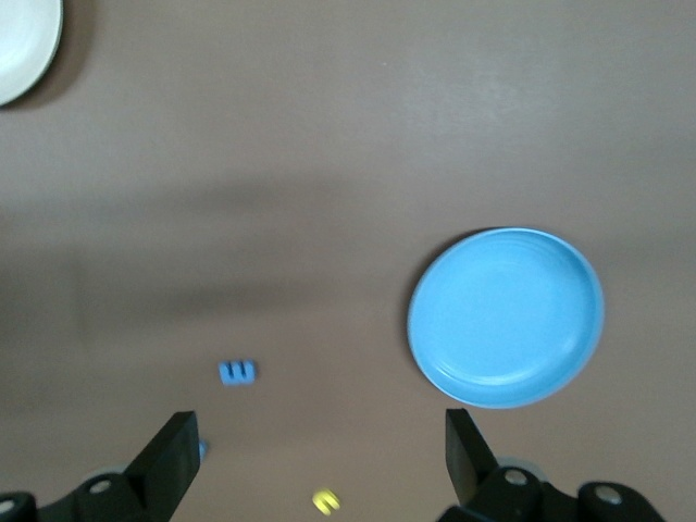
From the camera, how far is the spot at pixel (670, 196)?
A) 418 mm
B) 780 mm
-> A
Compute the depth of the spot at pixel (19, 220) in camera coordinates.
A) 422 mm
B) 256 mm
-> A
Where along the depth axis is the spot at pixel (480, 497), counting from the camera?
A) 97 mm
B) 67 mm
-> A
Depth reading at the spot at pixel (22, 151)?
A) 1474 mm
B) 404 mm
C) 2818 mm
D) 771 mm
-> B
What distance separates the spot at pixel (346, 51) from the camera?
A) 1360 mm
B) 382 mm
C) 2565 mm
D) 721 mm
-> B
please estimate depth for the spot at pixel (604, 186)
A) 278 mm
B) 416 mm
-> B
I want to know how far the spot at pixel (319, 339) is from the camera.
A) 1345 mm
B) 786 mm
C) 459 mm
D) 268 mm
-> C
